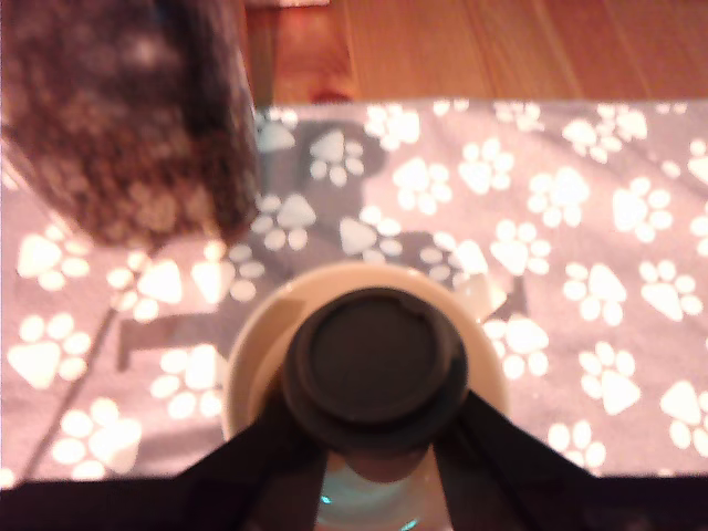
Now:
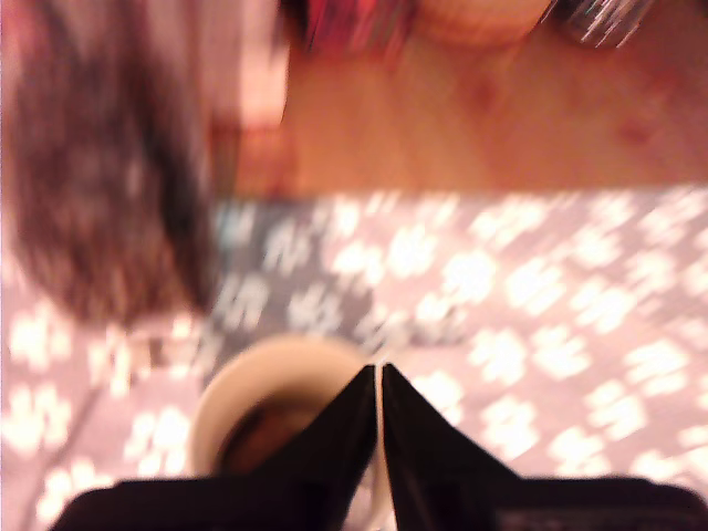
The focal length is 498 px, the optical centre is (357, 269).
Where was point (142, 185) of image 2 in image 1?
[154, 56]
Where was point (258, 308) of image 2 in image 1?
[303, 232]
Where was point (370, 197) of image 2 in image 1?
[433, 101]
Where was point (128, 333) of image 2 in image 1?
[154, 258]
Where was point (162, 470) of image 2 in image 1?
[196, 416]
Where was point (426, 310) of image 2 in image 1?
[503, 239]
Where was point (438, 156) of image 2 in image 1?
[517, 53]
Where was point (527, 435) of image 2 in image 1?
[629, 388]
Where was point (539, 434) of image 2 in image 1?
[640, 388]
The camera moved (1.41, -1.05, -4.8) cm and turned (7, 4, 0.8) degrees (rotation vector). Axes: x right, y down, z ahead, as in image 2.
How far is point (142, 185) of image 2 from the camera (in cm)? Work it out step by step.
Match in image 1: (154, 56)
Lens distortion: small
With the camera's turn undone = (154, 56) rotated by (-7, -4, -0.8) degrees = (120, 122)
Parallax in y = 122 - 185 = -63 px
Pixels from centre = 122 - 269 = -147 px
Depth = (focal length * move down - pixels from centre * move ahead) / parallax = (498 * (-1.05) - (-147) * (-4.8)) / (-63) = (-522.9 - 705.6) / (-63) = -1228.5 / (-63) = 19.5 cm
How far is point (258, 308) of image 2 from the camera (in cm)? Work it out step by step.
Match in image 1: (303, 232)
Lens distortion: small
With the camera's turn undone = (303, 232) rotated by (-7, -4, -0.8) degrees = (267, 294)
Parallax in y = 294 - 308 = -14 px
Pixels from centre = 294 - 269 = 25 px
Depth = (focal length * move down - pixels from centre * move ahead) / parallax = (498 * (-1.05) - 25 * (-4.8)) / (-14) = (-522.9 - (-120)) / (-14) = -402.9 / (-14) = 28.8 cm
